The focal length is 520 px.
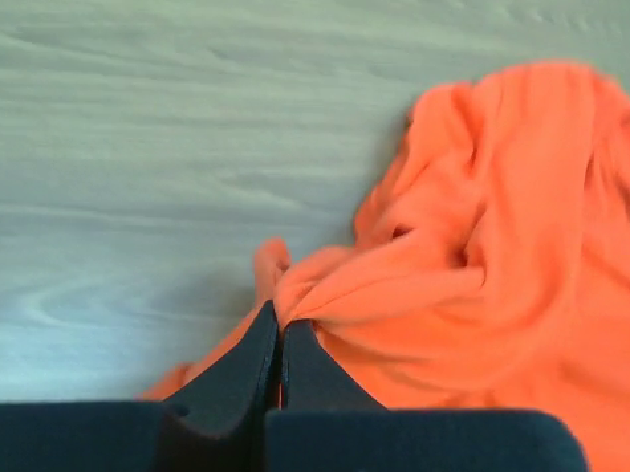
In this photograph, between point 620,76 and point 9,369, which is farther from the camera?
point 620,76

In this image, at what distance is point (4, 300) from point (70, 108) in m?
0.120

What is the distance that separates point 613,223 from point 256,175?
11.01 inches

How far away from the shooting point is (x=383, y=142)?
0.375 m

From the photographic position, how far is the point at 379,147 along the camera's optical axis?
37.3cm

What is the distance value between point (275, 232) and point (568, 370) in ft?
0.721

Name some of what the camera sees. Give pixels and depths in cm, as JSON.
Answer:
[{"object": "orange t-shirt", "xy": [515, 272], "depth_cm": 34.1}]

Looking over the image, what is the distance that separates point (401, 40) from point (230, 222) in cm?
20.2

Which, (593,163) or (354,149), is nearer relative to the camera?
(354,149)

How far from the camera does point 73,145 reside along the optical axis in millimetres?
307

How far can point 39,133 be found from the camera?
0.302 metres

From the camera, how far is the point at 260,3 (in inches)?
14.71

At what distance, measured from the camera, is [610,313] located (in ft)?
1.248

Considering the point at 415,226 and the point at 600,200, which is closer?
the point at 415,226

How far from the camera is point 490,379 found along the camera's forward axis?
31.0 cm

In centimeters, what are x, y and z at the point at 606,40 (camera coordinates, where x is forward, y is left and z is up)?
(48.0, -26.7, 17.9)

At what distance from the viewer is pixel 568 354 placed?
0.353 m

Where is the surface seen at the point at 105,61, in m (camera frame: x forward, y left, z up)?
(0.326, 0.132, 0.110)
